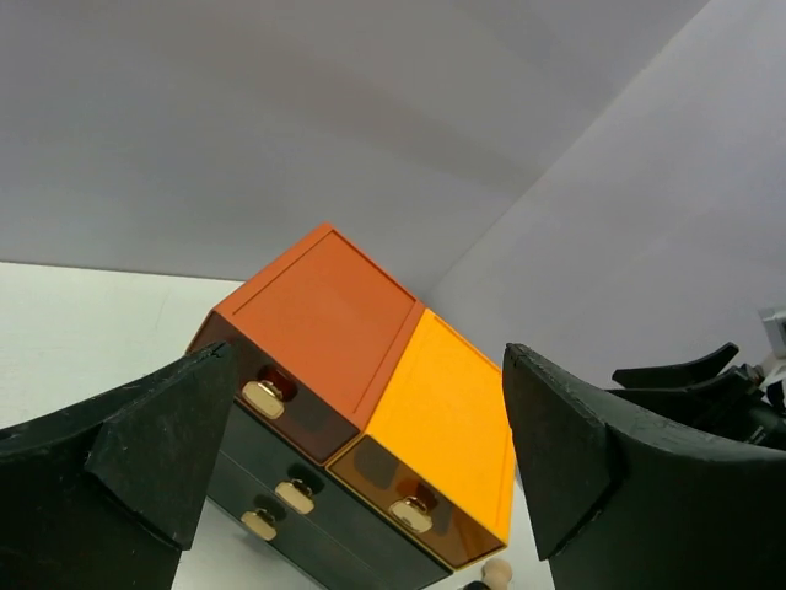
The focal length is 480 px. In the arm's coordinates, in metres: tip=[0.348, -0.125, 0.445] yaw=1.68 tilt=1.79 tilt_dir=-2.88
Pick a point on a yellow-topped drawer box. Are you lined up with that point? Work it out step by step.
Yellow-topped drawer box: at (432, 461)
Where the gripper would land, going straight down: below the picture
Gap right in the picture ≈ 0.194 m
Gap up in the picture ≈ 0.159 m
Picture right, in the arm's axes = (cos(yaw), sin(yaw)) = (cos(1.68), sin(1.68)) = (-0.109, 0.994)
Picture up, in the arm's axes = (-sin(yaw), cos(yaw)) = (-0.994, -0.109)
Move = gap right · picture right + gap up · picture up = 0.194 · (-0.109, 0.994) + 0.159 · (-0.994, -0.109) = (-0.179, 0.176) m
Target = tip + move = (0.348, -0.125) + (-0.179, 0.176) = (0.169, 0.051) m
Distance to move = √((-0.179)² + 0.176²) = 0.251 m
Lined up (within 0.02 m)? 0.251 ≥ 0.02, so no
